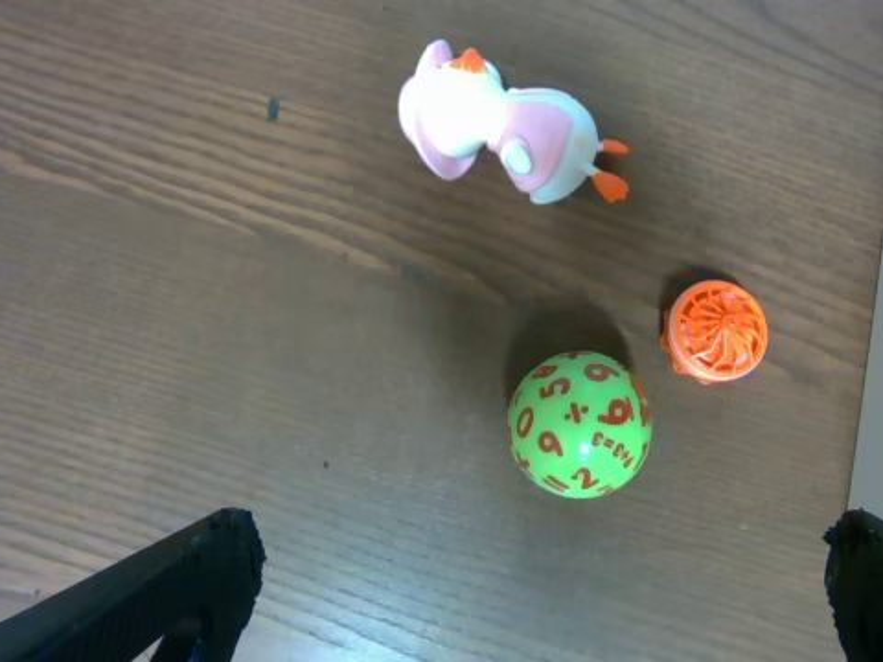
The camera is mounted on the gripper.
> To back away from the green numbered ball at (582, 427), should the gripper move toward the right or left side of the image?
left
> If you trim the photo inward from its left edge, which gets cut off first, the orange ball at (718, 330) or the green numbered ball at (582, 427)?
the green numbered ball
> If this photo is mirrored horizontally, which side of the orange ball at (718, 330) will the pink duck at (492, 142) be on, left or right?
right
